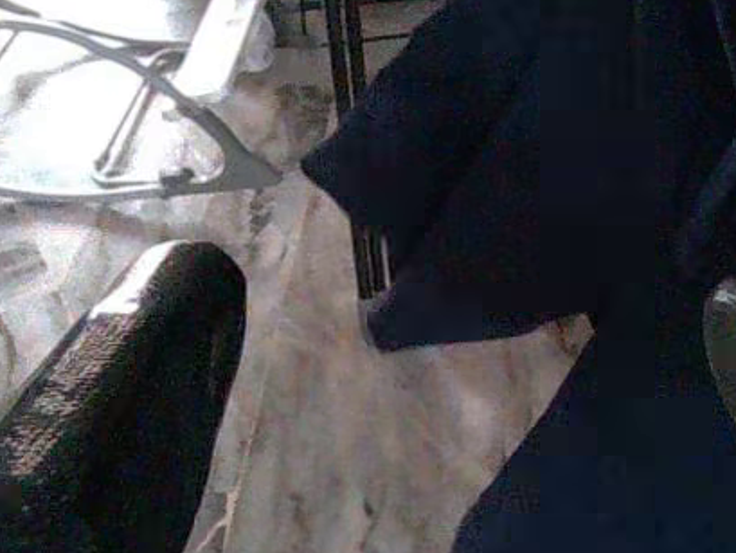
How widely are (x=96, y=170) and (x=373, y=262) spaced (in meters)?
0.507

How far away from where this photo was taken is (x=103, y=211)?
109.9 cm

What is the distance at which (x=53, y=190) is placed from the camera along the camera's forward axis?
1.102m

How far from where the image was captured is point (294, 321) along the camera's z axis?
38.42 inches

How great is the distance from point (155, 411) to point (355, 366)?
0.868 meters

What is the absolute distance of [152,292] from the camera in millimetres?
81

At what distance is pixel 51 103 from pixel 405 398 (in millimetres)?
804

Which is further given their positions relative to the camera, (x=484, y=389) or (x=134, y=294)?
(x=484, y=389)

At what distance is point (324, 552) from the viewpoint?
791 mm

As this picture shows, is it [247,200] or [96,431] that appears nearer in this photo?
[96,431]

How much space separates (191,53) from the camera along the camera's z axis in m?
1.075

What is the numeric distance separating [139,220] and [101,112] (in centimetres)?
26.8

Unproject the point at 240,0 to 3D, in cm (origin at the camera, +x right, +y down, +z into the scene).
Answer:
(-19.7, -42.7, 114.2)

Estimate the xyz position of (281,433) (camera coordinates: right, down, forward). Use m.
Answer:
(-0.100, 0.183, 0.878)

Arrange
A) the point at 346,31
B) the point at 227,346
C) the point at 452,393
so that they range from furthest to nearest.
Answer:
1. the point at 452,393
2. the point at 346,31
3. the point at 227,346

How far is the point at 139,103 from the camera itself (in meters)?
1.242

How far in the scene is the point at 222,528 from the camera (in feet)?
2.648
